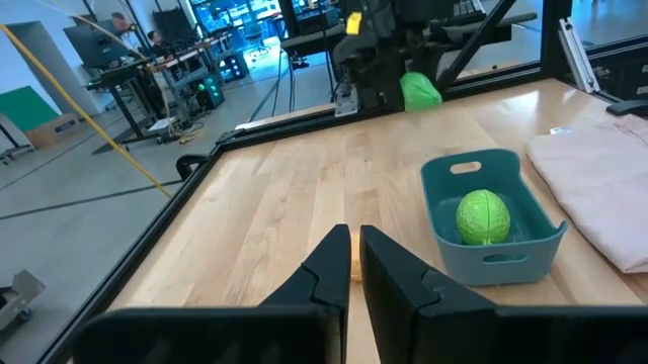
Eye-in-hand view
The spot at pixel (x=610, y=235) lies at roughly 29 centimetres from the camera.
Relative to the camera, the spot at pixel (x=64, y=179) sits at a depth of 389 centimetres.
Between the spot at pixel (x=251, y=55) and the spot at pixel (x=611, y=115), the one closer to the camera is the spot at pixel (x=611, y=115).
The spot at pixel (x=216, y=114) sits 426 centimetres from the camera.
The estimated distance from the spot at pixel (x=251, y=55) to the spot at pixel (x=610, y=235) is 522 centimetres.
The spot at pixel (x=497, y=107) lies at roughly 60 centimetres from the camera.
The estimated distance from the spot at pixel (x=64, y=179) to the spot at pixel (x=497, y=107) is 478 centimetres.
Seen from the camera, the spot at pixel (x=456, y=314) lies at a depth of 5 centimetres.
